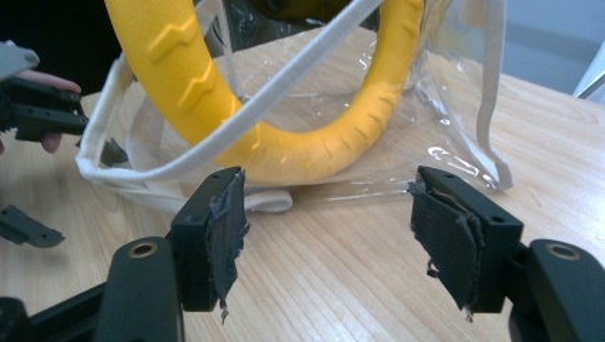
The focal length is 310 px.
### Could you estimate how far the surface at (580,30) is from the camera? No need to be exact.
1.27 m from the camera.

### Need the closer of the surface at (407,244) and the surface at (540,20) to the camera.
The surface at (407,244), I think.

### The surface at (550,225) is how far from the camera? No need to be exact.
I'd say 0.24 m.

